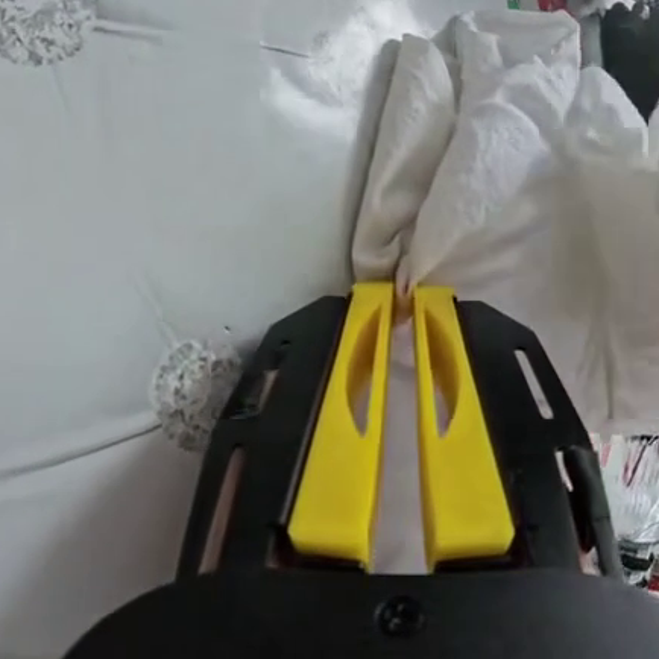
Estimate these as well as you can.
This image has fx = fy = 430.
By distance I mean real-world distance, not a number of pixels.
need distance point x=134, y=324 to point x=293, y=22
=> 11.6 centimetres
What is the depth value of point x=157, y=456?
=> 11.1 centimetres
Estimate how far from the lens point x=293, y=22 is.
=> 13.0 centimetres
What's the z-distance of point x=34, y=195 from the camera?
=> 8.7 centimetres
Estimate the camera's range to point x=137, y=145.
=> 10.3 centimetres
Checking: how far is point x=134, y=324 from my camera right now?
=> 10.7 centimetres
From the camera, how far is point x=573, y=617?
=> 4.4 centimetres
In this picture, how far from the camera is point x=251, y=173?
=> 12.8 centimetres
